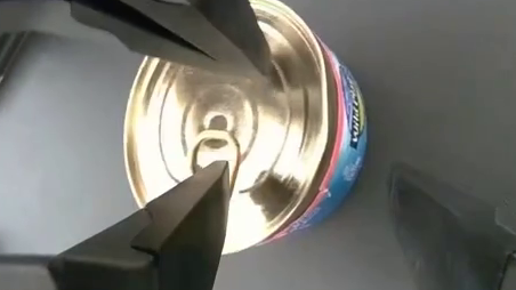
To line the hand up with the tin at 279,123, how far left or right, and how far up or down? left by 10 mm / up by 15 mm
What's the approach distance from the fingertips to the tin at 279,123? 7 mm
